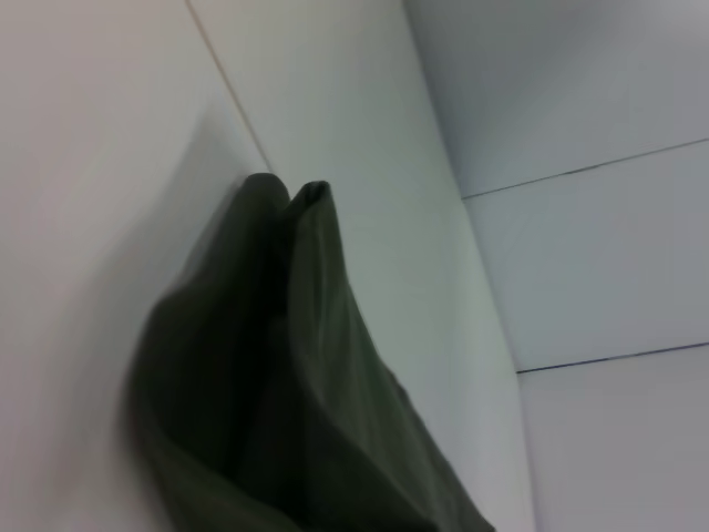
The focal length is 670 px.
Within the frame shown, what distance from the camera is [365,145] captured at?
1.727 ft

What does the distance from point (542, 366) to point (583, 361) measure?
69 mm

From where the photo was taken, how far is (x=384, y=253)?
0.513 meters

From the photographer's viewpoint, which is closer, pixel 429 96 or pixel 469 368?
pixel 469 368

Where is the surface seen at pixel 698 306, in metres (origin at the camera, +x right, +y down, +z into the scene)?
(0.558, 0.057, 1.083)

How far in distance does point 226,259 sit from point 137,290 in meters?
0.048

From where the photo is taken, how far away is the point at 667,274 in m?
1.054

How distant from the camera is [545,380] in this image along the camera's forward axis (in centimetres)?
120.0

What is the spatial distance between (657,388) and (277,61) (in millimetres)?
961

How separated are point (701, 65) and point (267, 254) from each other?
2.558ft

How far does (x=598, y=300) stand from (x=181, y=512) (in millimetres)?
1010

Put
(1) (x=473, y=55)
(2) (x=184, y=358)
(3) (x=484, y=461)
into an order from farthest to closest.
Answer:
(1) (x=473, y=55), (3) (x=484, y=461), (2) (x=184, y=358)

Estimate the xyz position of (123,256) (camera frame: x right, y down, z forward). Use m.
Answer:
(-0.070, -0.004, 0.213)

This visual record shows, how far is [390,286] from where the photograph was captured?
0.511 meters

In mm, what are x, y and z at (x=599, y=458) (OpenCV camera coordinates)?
(396, 295, 1066)

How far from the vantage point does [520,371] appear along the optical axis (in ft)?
4.016

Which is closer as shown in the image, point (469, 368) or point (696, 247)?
point (469, 368)

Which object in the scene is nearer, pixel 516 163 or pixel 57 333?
pixel 57 333

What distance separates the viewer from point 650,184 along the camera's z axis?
3.154 feet

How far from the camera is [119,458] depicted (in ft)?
0.627

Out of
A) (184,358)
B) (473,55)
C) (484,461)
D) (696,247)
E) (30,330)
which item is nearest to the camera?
(30,330)

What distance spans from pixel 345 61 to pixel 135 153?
0.322 metres

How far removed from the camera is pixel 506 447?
35.90 inches
